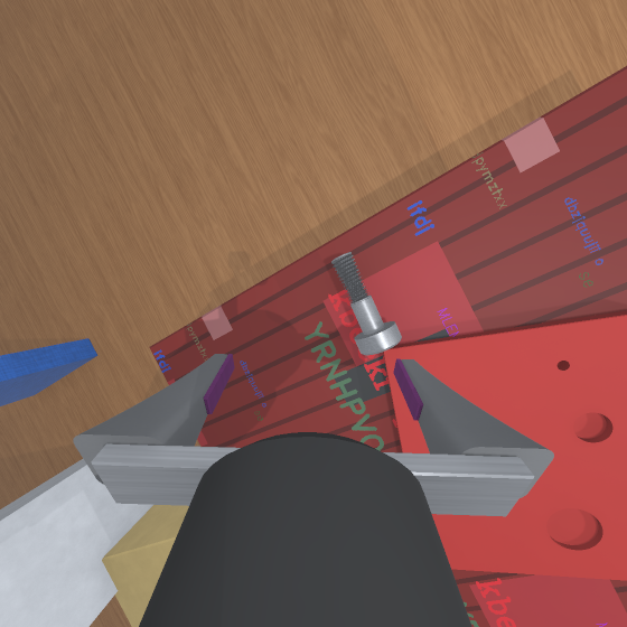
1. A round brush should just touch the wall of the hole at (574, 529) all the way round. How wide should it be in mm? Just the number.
31
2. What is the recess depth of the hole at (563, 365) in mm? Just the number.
7
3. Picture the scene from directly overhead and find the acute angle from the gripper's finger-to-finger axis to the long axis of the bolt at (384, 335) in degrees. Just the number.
63
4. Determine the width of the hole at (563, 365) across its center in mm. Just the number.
7
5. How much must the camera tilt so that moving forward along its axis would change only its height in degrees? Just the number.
14
